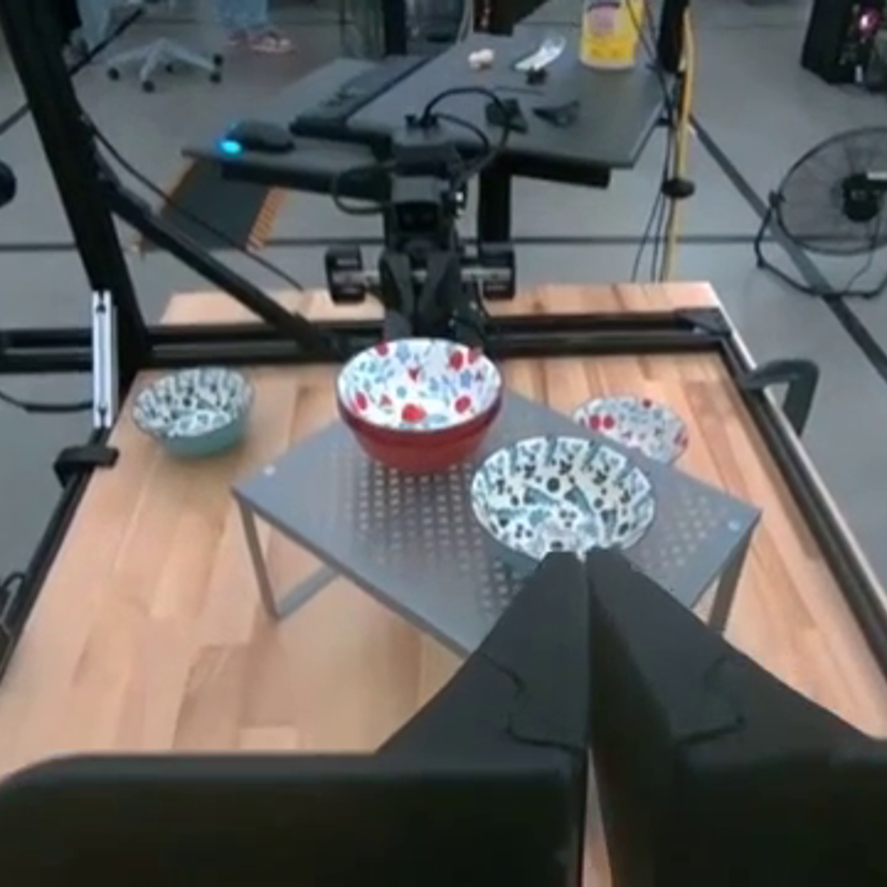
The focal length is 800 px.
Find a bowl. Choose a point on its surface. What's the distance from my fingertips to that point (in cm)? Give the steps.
Where the fingertips would meet: pixel (585, 585), depth ≈ 10.9 cm
Bowl: pixel (193, 405), depth ≈ 87.4 cm
Forward = object depth − fingertip depth = 87.4 − 10.9 = 76.5 cm
Right of the fingertips ≈ -35.6 cm
Down from the fingertips ≈ -6.7 cm
Total distance = √(forward² + right² + down²) = √(76.5² + (-35.6)² + (-6.7)²) = 84.6 cm
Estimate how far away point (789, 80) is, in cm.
476.2
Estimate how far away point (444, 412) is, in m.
0.62
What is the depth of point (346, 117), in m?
1.38
